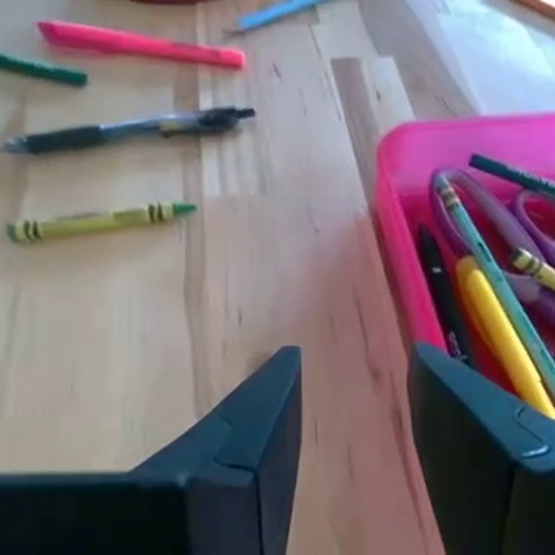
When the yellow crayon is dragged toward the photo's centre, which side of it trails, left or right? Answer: left
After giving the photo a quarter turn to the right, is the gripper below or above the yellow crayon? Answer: below
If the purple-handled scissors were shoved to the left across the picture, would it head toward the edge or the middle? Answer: the middle
